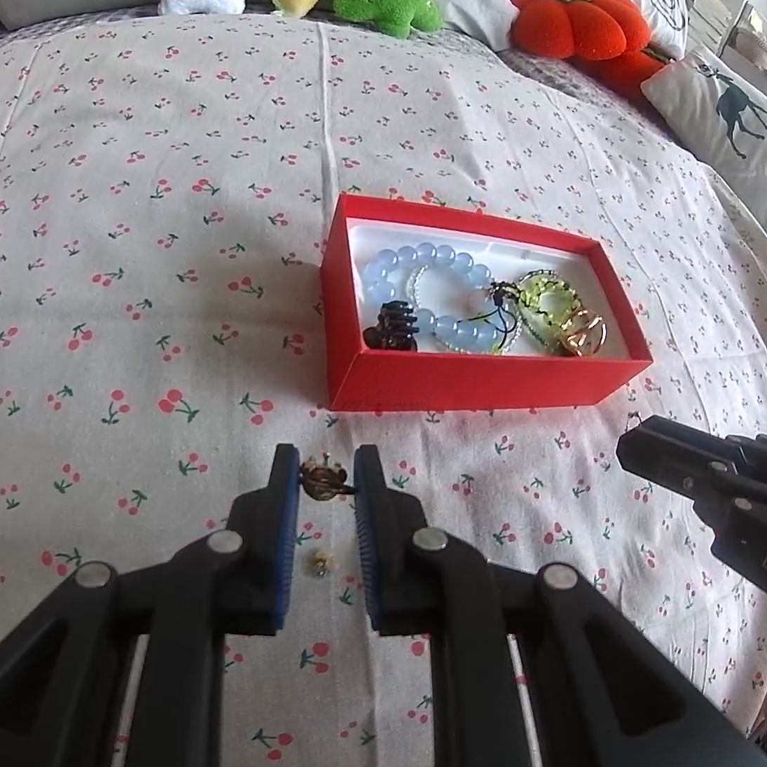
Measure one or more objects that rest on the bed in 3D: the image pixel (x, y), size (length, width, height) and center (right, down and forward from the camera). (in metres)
- red box: [361, 377]; [0.184, 0.099, 0.043]; [0.061, -0.038, 0.226] m

